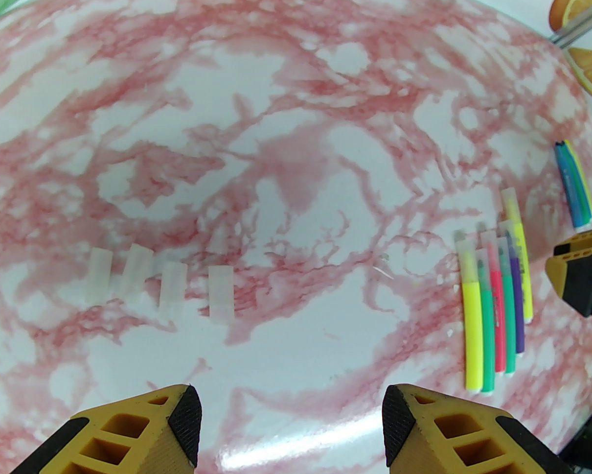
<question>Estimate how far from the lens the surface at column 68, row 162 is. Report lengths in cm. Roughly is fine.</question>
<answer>19 centimeters</answer>
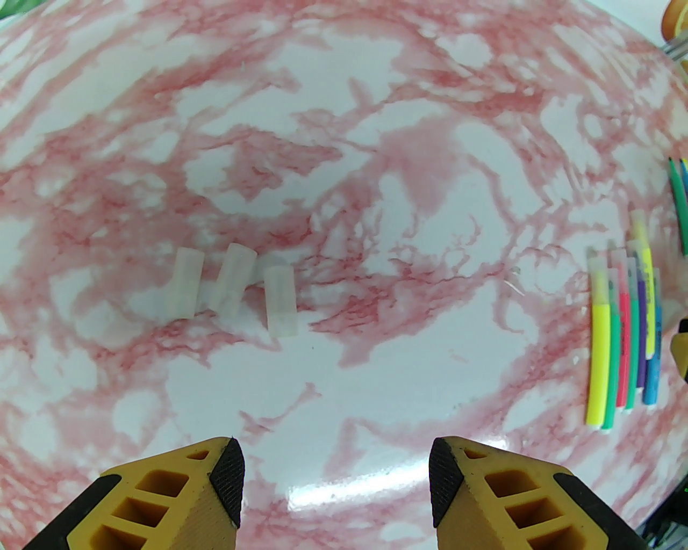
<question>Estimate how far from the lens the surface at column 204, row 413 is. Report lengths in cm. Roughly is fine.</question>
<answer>18 centimeters</answer>
